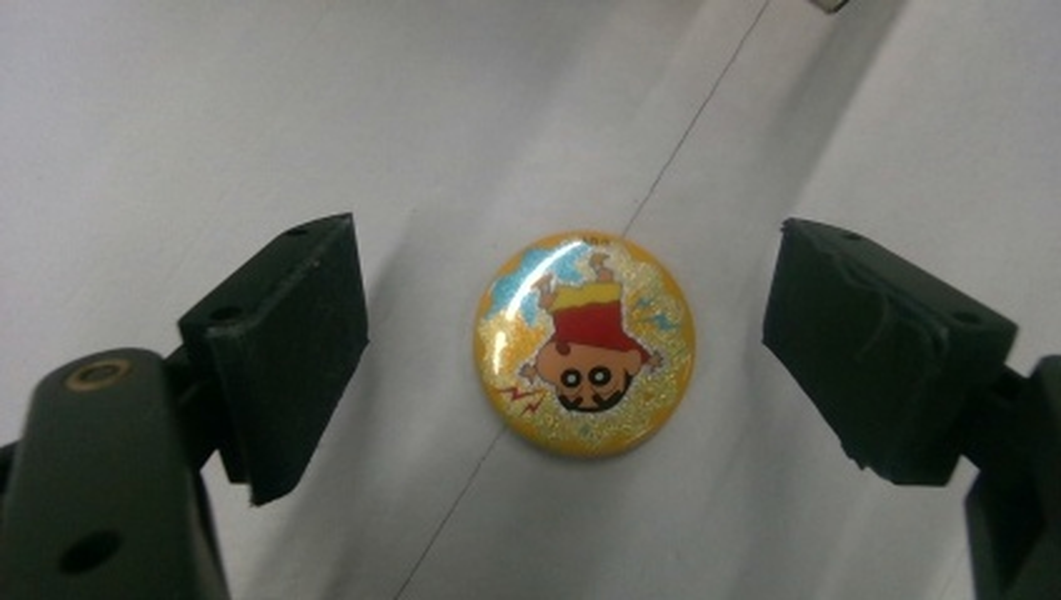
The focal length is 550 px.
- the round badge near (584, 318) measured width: 43 millimetres
